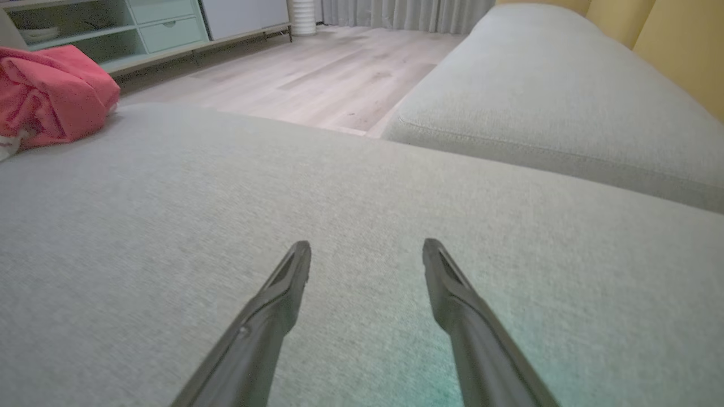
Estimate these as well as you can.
Prompt: Estimate the real-world distance between point x=86, y=74 and point x=594, y=246. Give it in cm.
Response: 53.7

Prompt: Work out how far point x=186, y=48 is from the camera's viewpoint. Give it in cm.
Response: 177.9

Prompt: Point x=340, y=170 vs point x=560, y=147, which is nearer the lens?
Response: point x=340, y=170

Prompt: Which is the closer of the two, point x=141, y=56 or point x=594, y=246?
Response: point x=594, y=246

Prompt: Which object, point x=429, y=55 or point x=86, y=74, has more distance to the camera?
Response: point x=429, y=55

Prompt: How far would I have to move to get from point x=429, y=55 to point x=560, y=147 in a straight line? Give it in cm.
Response: 219.7

